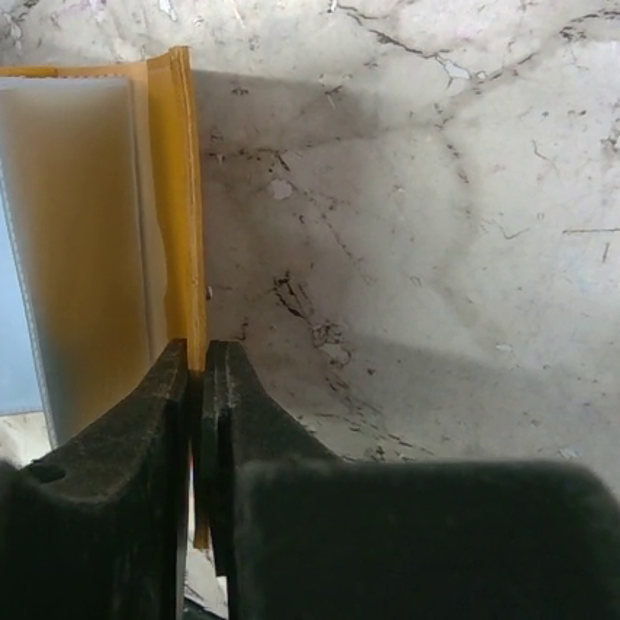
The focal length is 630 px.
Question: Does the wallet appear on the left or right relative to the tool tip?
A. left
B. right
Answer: A. left

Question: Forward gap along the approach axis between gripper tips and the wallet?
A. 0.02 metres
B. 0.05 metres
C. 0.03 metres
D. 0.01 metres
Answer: D. 0.01 metres

